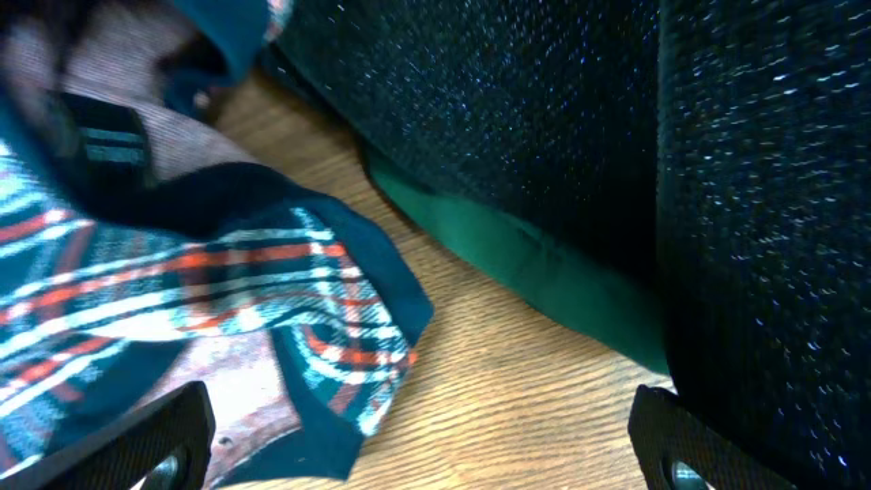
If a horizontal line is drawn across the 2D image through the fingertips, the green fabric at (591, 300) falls above it.
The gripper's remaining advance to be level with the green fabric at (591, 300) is 0.06 meters.
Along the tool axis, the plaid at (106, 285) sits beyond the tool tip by 0.04 meters.
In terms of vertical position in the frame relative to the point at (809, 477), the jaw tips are further up.
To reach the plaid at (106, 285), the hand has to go left.
